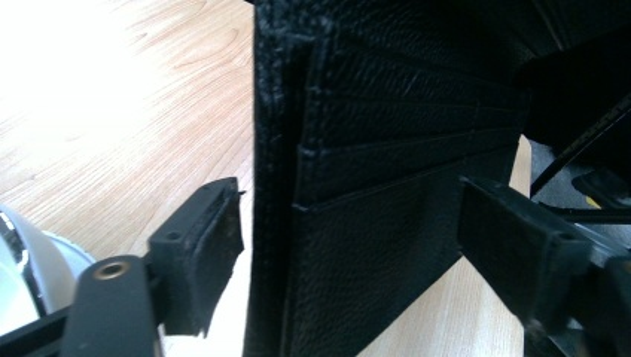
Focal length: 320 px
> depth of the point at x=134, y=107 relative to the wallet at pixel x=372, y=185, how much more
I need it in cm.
Estimated 18.9 cm.
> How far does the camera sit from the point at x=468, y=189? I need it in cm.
Its depth is about 9.9 cm.
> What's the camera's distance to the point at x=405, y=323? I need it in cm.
Estimated at 21.2 cm.
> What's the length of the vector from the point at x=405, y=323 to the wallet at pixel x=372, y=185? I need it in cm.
approx 16.8 cm
